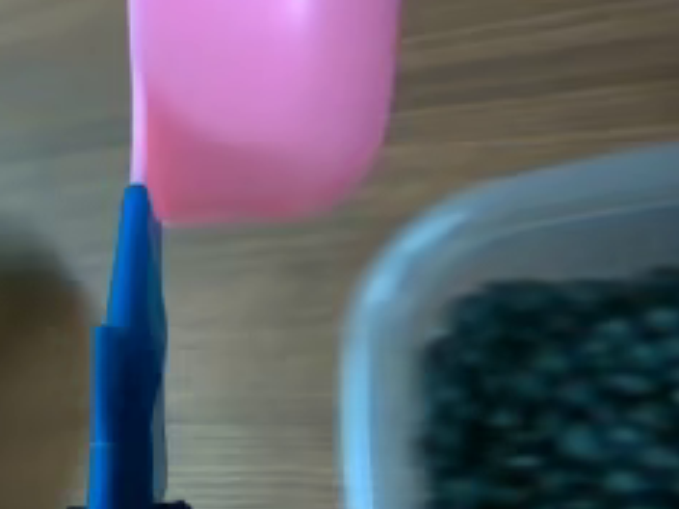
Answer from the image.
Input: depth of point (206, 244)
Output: 31.3 cm.
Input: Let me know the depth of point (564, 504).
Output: 23.2 cm.
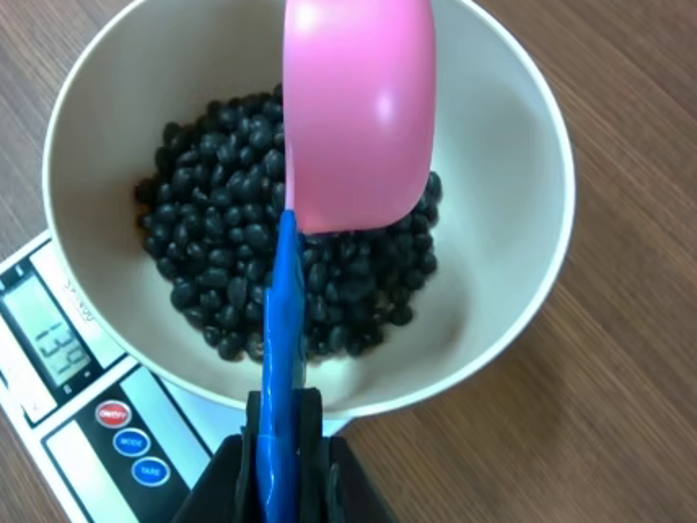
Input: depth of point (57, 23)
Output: 29.4 cm.
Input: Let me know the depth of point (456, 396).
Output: 25.0 cm.
